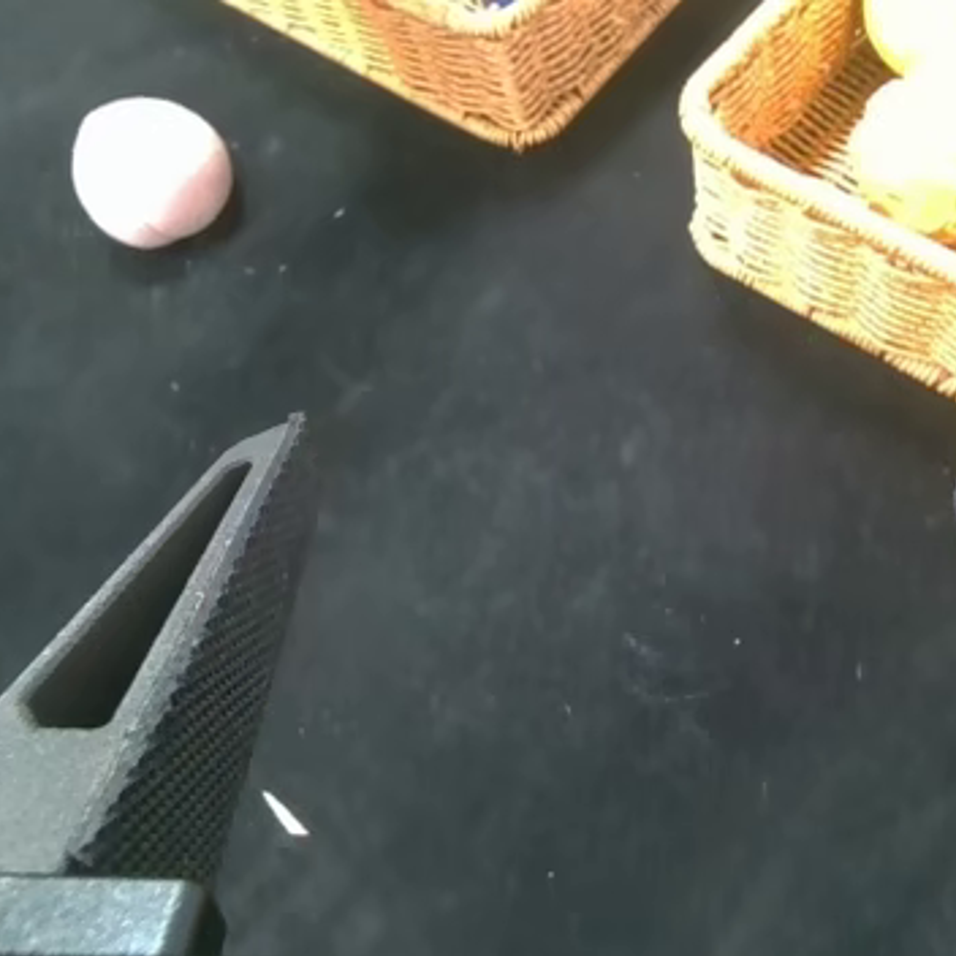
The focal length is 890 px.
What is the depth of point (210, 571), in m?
0.098
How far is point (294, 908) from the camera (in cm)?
28.8
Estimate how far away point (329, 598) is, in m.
0.331
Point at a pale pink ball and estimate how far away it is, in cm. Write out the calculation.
Location: (153, 175)
Edges: (74, 173), (232, 173)
Size in the image = 232 - 74 = 158 px
True size ≈ 6.8 cm
Distance = focal length · true size / size in the image = 890 · 6.8 / 158 = 38.3 cm
